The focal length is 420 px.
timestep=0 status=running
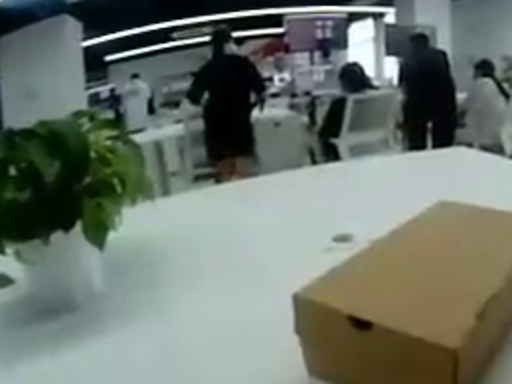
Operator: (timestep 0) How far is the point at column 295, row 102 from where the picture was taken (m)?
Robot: 3.71 m.
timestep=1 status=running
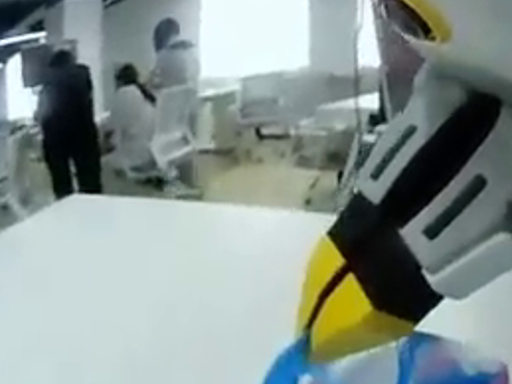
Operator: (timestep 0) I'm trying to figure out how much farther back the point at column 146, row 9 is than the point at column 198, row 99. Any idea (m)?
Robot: 3.11 m.
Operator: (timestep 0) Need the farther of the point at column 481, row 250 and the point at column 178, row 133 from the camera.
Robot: The point at column 178, row 133.
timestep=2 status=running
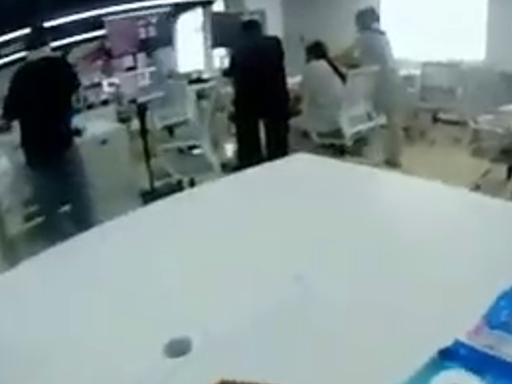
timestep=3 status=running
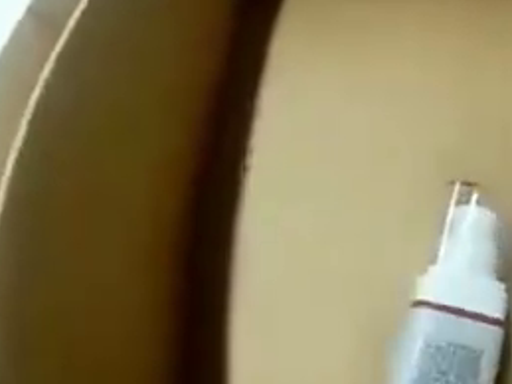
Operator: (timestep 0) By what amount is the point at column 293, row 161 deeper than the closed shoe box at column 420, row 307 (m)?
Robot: 3.07 m.
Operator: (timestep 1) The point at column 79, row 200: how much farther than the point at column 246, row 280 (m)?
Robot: 0.46 m.
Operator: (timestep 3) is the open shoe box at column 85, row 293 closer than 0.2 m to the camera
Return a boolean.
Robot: True
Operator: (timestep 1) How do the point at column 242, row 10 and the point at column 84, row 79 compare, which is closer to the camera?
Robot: The point at column 84, row 79.
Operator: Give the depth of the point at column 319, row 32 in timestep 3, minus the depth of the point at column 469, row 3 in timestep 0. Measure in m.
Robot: -5.66 m.
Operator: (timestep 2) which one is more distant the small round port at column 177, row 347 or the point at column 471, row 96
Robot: The point at column 471, row 96.
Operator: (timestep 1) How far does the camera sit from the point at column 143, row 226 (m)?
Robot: 0.66 m.
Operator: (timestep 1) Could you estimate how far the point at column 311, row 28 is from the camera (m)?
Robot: 4.68 m.
